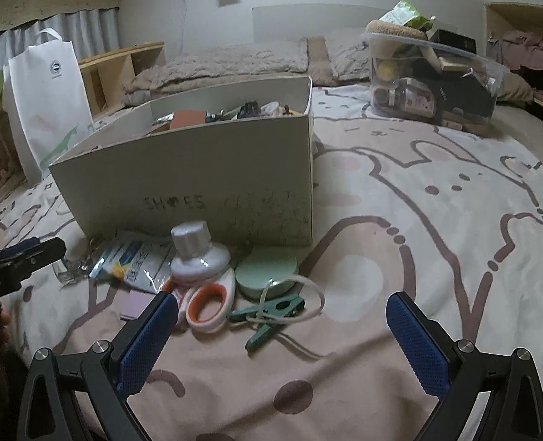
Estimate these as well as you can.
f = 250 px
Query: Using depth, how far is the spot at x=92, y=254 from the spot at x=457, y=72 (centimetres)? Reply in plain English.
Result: The straight-line distance between the spot at x=92, y=254 and the spot at x=457, y=72 is 74.3 cm.
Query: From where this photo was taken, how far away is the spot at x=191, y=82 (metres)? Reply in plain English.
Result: In this image, the depth of the spot at x=191, y=82 is roughly 0.852 m.
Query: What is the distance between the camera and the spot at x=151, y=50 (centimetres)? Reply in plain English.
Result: Relative to the camera, the spot at x=151, y=50 sits at a depth of 109.5 cm.
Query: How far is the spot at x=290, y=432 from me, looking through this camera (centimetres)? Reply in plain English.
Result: The spot at x=290, y=432 appears at a camera distance of 9.8 cm.
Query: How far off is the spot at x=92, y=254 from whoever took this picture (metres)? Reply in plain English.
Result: Along the camera's viewing axis, the spot at x=92, y=254 is 0.236 m out.
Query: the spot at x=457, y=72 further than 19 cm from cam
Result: Yes.
